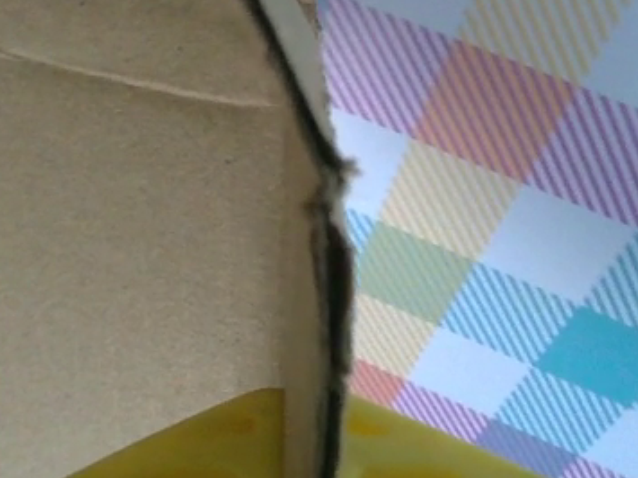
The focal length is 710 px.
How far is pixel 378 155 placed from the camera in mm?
540

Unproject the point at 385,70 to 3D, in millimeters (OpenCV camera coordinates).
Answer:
(47, -119, 491)

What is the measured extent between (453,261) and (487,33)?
20.3cm

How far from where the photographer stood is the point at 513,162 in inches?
20.05

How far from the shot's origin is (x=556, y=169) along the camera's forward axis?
0.50 meters

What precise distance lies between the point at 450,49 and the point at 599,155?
0.13 metres

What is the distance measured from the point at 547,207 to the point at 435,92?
0.12m

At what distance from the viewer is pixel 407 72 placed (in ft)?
1.60

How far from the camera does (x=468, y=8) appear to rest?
445 mm

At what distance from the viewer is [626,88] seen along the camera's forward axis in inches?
17.68

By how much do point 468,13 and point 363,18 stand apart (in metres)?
0.07

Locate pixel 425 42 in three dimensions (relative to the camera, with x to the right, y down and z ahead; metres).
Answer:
(0.072, -0.133, 0.469)

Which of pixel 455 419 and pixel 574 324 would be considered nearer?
pixel 574 324

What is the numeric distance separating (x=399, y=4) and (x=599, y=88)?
0.460 ft

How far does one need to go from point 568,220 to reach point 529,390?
0.20m

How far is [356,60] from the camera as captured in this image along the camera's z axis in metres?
0.49

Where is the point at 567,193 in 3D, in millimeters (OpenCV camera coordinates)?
(178, -34, 512)

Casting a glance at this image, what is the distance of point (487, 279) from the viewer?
1.927 ft

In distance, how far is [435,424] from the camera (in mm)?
732
